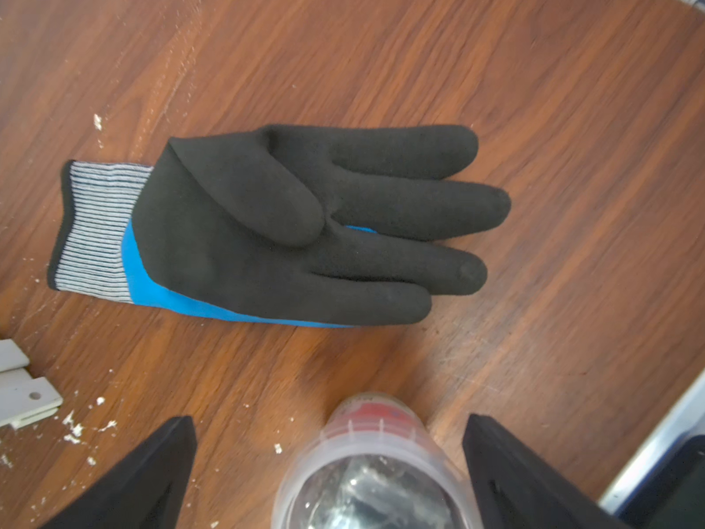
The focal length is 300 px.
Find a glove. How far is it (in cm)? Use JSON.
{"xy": [273, 225], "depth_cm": 15.1}
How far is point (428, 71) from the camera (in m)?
0.173
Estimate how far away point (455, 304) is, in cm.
16.0
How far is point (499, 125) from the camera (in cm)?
16.4
